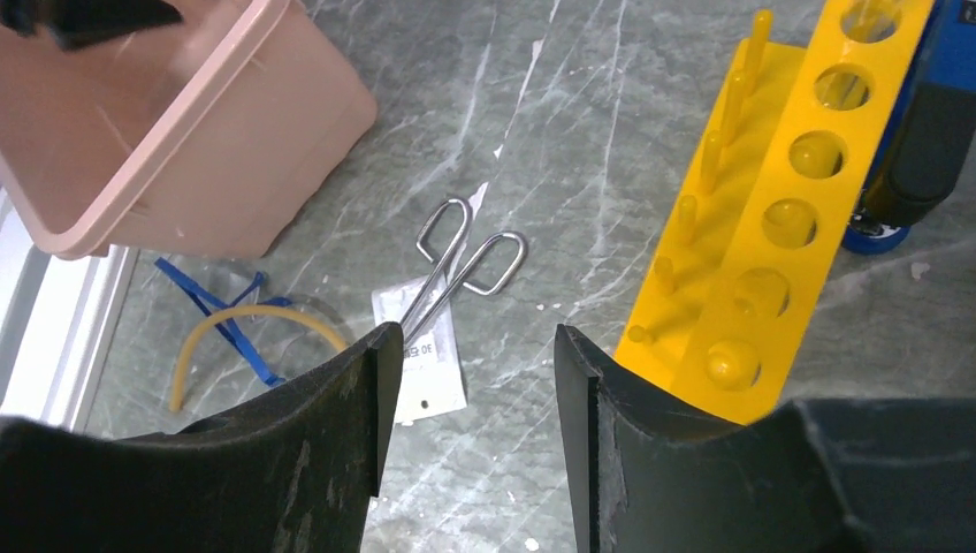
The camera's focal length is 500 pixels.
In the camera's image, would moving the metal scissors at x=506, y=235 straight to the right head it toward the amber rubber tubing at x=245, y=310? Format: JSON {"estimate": "no"}
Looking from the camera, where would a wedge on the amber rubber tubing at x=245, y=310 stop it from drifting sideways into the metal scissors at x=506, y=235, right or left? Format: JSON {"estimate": "right"}
